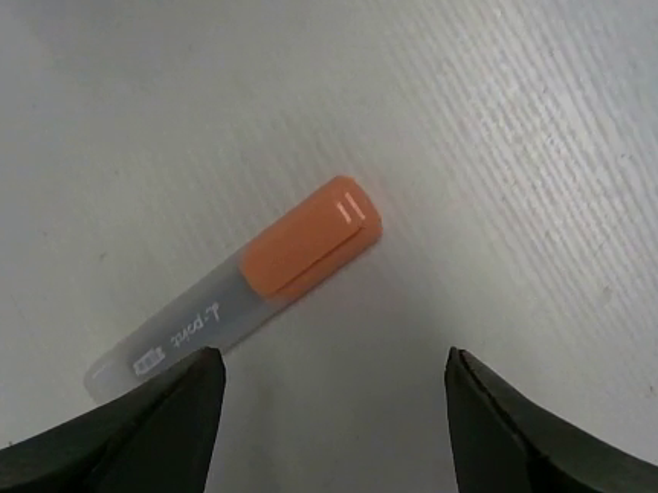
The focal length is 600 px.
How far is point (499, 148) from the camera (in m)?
0.190
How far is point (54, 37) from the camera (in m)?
0.207
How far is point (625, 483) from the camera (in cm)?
7.1
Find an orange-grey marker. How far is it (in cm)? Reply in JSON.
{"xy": [333, 226], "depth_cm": 18.5}
